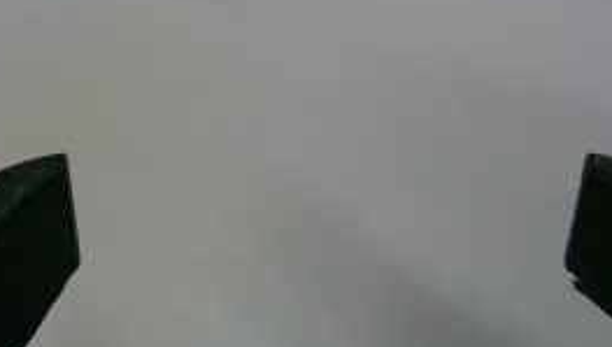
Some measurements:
<question>As seen in the photo, which lies farther from the camera: point (310, 87) or point (489, 166)? Answer in a sentence.</question>
<answer>I think point (310, 87).</answer>
<question>Check whether point (571, 24) lies at a greater depth than point (231, 22).</question>
<answer>no</answer>
<question>Depth estimate for point (357, 303), please. Answer in a sentence.</question>
<answer>It's about 15.3 cm away.</answer>
